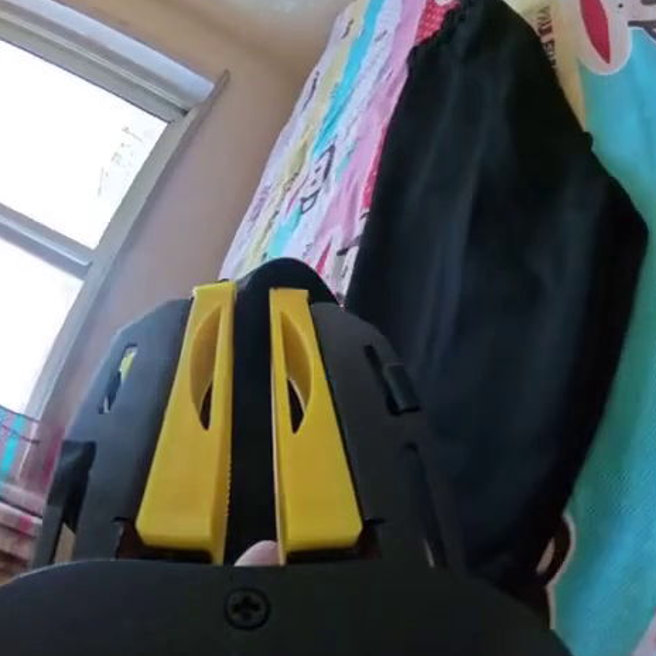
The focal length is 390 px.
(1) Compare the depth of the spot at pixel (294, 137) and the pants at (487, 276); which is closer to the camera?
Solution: pants at (487, 276)
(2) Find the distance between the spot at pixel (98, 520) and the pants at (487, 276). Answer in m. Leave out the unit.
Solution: 0.286
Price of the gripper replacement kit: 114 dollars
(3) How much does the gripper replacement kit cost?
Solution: The gripper replacement kit costs 114 dollars.
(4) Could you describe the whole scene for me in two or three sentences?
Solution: The view looks upward past a black gripper with two yellow jaws. Behind it, a black garment hangs against brightly patterned fabric in pink, turquoise and other colors. On the left, daylight comes through a window with a pale frame set in a beige wall.
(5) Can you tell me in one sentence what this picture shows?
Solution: A black gripper with yellow jaws is held up in front of a dark garment and colorful printed fabric, with a bright window to the left.
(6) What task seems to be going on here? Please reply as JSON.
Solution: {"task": "handling or reaching toward a hanging black garment with a gripper", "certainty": "likely, but the photo alone does not confirm it"}
